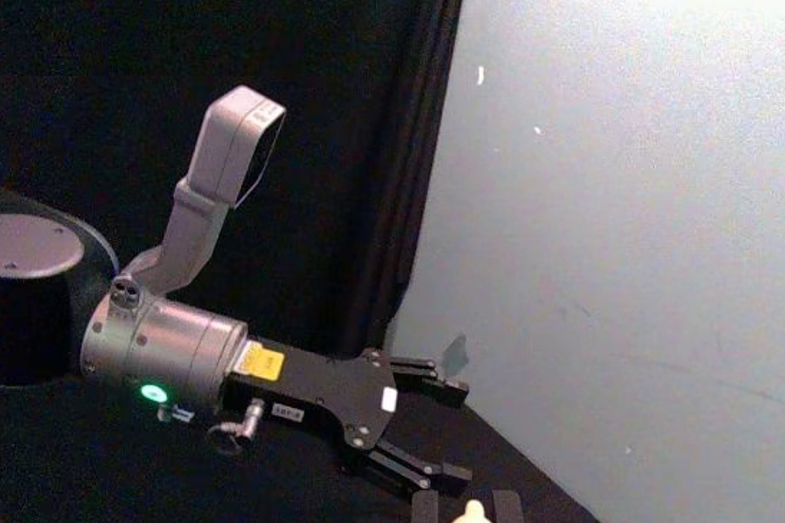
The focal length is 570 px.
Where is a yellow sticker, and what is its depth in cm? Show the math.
Location: (261, 364)
Opposite edges: (243, 356), (280, 368)
Size in pixels = √((280 - 243)² + (368 - 356)²) = 39 px
Real size ≈ 2.2 cm
Depth = focal length × real size / size in pixels = 570 × 2.2 / 39 = 32.2 cm
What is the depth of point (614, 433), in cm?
55.5
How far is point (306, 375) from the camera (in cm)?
33.5
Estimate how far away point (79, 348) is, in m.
0.300
